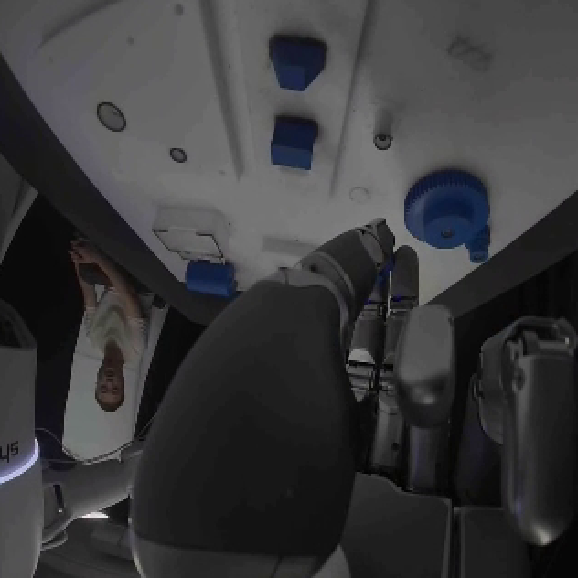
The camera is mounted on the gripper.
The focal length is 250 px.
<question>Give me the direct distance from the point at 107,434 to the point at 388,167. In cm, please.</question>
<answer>180.5 cm.</answer>
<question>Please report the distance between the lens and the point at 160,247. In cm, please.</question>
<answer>31.4 cm.</answer>
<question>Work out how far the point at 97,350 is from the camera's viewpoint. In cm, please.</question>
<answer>124.4 cm.</answer>
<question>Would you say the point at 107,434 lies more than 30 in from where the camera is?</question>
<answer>Yes.</answer>
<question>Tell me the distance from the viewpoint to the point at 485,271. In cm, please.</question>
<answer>21.0 cm.</answer>
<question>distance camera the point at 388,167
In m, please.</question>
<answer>0.148 m.</answer>
